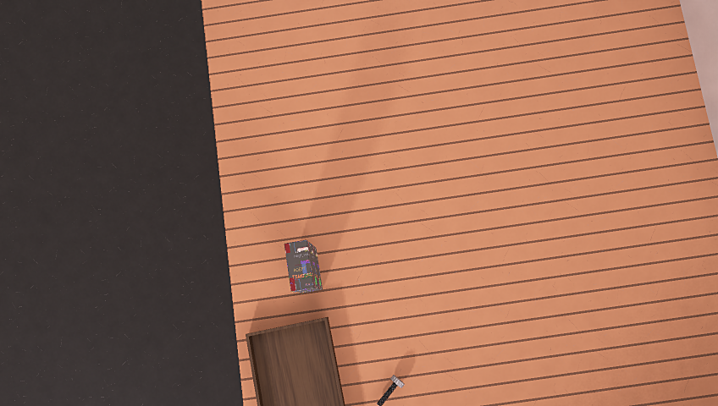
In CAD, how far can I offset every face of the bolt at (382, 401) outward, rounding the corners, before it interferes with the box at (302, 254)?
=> 18.0 centimetres.
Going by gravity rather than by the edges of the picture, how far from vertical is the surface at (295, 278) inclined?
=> 90 degrees.
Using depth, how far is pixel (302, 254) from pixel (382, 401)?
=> 28.5 centimetres.
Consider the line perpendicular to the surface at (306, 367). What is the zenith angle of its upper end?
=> 0 degrees.
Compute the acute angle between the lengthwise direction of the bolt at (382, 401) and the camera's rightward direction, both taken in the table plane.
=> 51 degrees.
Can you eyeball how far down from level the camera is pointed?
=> 81 degrees.
